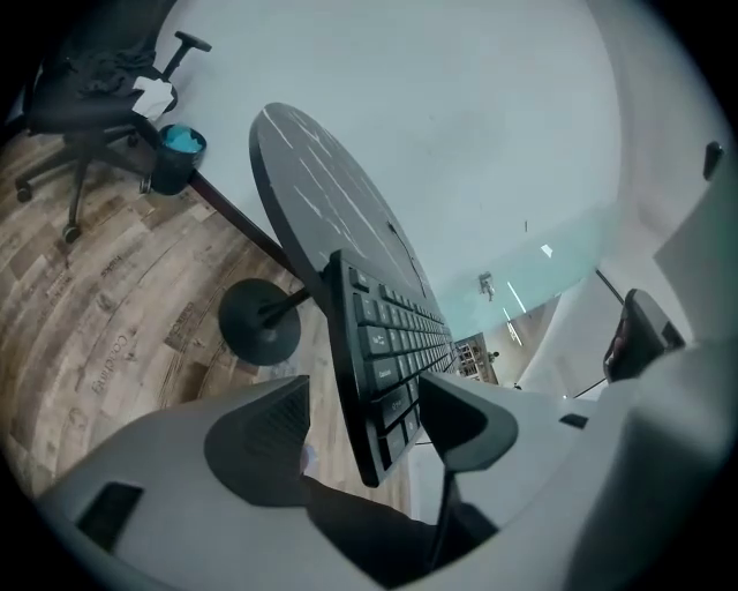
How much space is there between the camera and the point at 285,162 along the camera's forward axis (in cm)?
14.4

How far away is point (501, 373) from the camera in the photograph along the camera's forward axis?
4.753 meters

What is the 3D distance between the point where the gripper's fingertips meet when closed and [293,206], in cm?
14.4

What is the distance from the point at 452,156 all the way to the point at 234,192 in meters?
1.072

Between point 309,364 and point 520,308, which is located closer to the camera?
point 309,364

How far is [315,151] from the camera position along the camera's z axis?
0.236m

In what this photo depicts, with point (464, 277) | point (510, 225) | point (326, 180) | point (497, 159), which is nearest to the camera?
point (326, 180)

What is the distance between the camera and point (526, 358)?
3.931m

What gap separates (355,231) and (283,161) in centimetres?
12.2

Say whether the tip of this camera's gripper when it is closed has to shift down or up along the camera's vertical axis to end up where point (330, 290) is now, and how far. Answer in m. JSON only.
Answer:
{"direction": "up", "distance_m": 0.055}

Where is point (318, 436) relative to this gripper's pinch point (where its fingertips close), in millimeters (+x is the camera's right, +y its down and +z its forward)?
(-282, 732, 666)

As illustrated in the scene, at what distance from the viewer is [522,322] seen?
3.903 metres

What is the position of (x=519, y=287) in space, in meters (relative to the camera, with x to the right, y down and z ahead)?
(1.288, -0.047, 1.220)

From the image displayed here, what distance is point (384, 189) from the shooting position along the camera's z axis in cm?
74.7

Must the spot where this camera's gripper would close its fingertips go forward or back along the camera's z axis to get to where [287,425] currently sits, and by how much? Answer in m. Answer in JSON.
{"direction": "back", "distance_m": 0.034}

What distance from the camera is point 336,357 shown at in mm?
98

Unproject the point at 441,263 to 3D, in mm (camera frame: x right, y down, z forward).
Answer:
(464, -191, 1064)

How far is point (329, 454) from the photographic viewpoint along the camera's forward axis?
0.760 metres

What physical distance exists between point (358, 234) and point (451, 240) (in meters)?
0.897

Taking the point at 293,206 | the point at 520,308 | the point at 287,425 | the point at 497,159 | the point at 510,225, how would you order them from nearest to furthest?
the point at 287,425
the point at 293,206
the point at 497,159
the point at 510,225
the point at 520,308

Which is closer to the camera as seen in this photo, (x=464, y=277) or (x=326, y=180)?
(x=326, y=180)

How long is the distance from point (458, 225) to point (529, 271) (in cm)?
83.8

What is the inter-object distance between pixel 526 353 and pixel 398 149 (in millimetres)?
6061

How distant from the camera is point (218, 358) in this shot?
56.8 centimetres

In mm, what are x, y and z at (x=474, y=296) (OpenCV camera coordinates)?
(852, 21, 1281)

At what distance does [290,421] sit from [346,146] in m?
0.865

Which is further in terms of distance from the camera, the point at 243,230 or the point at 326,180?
the point at 243,230
